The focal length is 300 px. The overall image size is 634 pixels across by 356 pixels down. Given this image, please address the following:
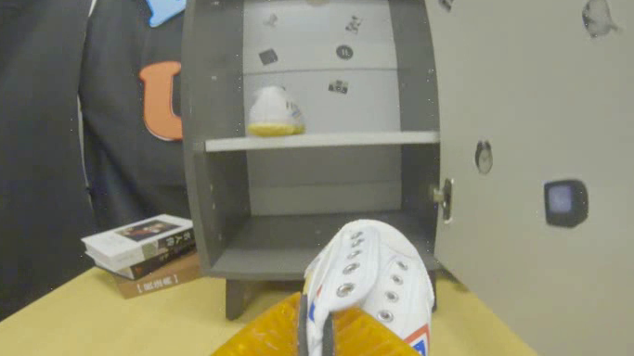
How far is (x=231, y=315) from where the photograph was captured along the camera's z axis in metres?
0.399

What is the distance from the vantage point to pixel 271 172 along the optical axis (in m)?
0.605

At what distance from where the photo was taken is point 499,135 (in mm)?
236

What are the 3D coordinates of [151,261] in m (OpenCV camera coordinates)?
(-0.322, 0.190, 0.500)

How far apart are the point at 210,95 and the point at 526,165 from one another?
1.361ft

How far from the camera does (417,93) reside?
19.19 inches

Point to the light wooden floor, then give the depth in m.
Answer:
(105, 349), 0.279 m

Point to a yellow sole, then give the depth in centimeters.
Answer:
(276, 131), 36.8 centimeters

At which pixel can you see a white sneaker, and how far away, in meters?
[370, 279], 0.137 meters

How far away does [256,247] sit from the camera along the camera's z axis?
43.9cm

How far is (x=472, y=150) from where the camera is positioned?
11.32 inches

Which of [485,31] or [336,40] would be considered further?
[336,40]

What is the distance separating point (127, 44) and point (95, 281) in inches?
35.09

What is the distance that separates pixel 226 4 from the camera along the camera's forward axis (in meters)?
0.458

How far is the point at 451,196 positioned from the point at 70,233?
3.598 ft

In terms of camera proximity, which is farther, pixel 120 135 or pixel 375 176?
pixel 120 135

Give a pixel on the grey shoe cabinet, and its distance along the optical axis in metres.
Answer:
[211, 117], 0.415 metres

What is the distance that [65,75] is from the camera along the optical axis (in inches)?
27.71

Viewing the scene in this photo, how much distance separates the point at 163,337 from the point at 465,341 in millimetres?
434

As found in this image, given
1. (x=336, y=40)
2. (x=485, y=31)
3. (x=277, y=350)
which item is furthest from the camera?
(x=336, y=40)

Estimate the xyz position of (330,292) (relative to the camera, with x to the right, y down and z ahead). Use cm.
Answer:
(0.7, 6.2, 13.2)
